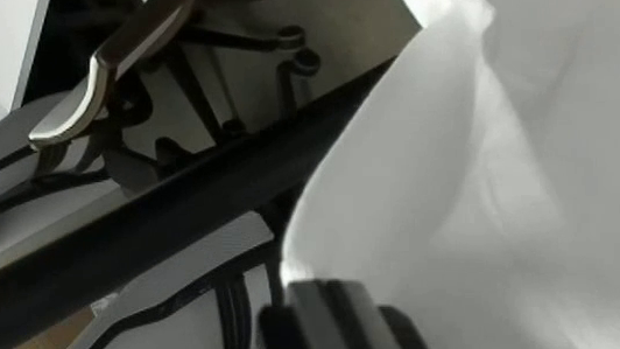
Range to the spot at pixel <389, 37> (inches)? 70.1 inches
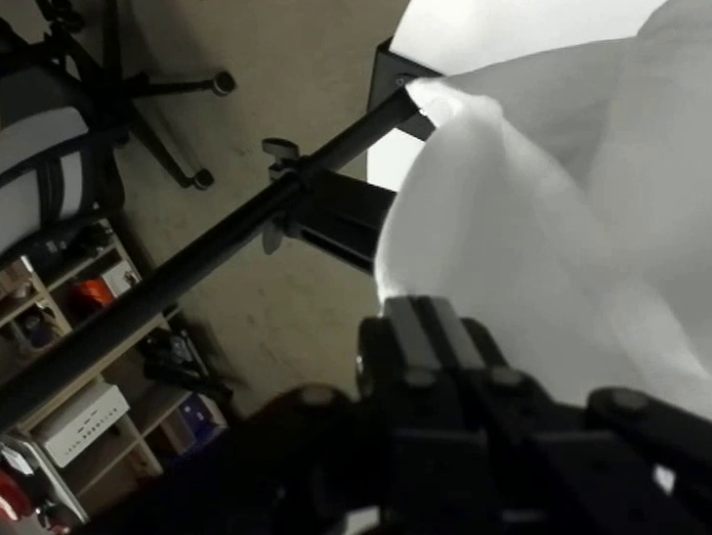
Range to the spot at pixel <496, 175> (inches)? 7.7 inches
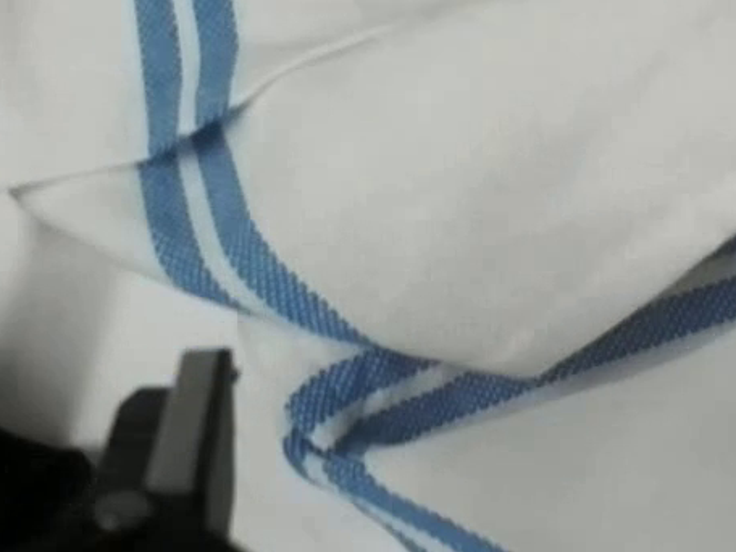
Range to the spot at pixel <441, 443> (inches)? 10.3 inches
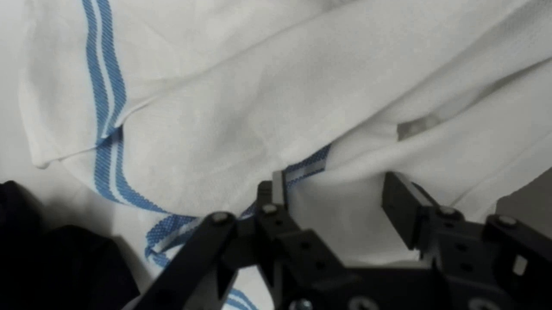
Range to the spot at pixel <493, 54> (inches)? 5.5 inches
